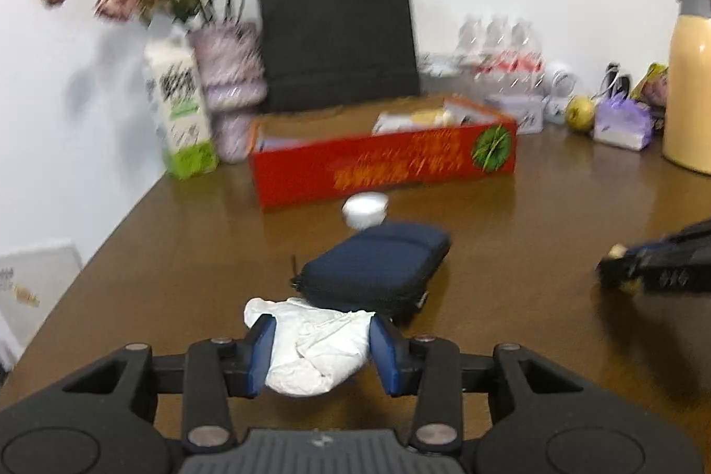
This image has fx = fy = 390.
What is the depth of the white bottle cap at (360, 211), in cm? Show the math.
Physical size ≈ 4.6 cm
Opposite edges: (343, 217), (388, 202)
Apparent size = sqrt((388 - 343)^2 + (217 - 202)^2) = 47 px
Distance from the camera = focal length * physical size / apparent size = 390 * 4.6 / 47 = 38.2 cm
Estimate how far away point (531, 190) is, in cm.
40.5
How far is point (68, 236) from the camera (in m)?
0.821
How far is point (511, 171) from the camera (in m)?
0.455
